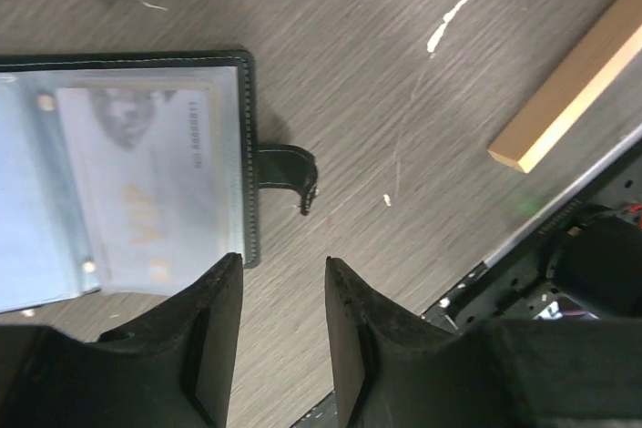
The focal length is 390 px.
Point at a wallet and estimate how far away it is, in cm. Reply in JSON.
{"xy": [88, 166], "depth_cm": 14.8}
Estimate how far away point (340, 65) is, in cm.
17.3
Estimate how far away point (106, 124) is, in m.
0.142
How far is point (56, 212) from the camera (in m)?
0.156
